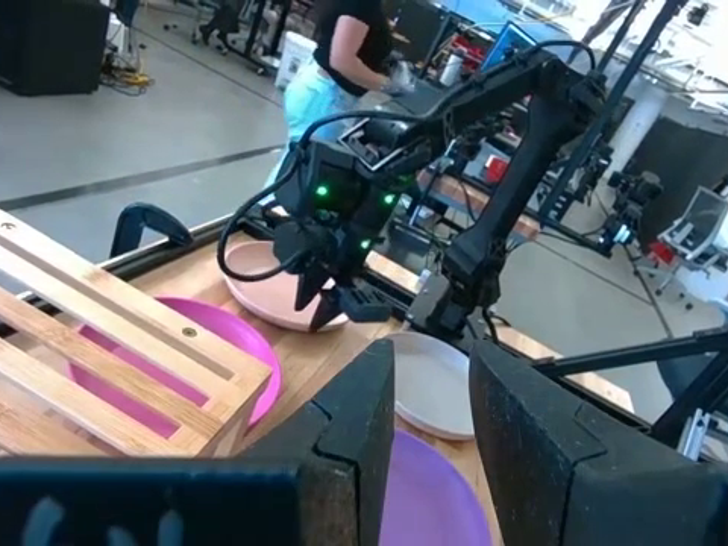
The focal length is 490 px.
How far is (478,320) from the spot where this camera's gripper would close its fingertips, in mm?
703

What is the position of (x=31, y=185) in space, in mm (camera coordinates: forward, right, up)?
(2339, -1529, 401)

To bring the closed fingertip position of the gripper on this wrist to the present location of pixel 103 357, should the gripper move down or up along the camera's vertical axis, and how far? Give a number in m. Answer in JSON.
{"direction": "down", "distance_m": 0.025}

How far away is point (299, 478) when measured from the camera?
0.114 ft

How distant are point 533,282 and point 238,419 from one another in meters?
3.74

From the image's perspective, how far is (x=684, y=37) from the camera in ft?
14.81

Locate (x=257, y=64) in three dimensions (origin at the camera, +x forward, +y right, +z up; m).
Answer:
(6.058, -1.290, 2.534)

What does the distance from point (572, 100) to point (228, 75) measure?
17.880 feet

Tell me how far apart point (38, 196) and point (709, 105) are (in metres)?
5.53

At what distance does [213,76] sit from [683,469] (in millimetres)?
5828

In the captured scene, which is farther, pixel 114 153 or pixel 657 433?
pixel 114 153

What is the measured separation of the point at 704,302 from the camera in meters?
5.00

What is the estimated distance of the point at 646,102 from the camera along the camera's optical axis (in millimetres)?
4799

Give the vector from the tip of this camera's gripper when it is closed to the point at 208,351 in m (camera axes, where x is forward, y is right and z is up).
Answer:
(0.199, -0.112, -0.028)

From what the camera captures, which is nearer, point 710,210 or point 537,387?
point 537,387

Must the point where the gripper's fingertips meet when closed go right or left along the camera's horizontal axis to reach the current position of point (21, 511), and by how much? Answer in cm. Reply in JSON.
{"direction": "left", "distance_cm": 4.1}

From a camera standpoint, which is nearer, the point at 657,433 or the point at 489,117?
the point at 489,117

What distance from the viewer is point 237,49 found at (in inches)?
235.95

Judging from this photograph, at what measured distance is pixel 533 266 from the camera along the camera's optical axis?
13.506 feet

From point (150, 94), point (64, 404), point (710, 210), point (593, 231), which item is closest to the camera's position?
point (64, 404)

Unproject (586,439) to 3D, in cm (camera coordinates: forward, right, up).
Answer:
(6.2, 2.9, -2.2)

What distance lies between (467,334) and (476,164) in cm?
122.8

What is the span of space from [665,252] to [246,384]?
6.01 meters

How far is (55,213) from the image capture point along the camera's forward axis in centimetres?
222.4

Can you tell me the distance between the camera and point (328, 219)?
0.53 metres

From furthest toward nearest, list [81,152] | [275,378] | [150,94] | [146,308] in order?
[150,94], [81,152], [275,378], [146,308]

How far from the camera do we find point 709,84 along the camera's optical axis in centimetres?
455.8
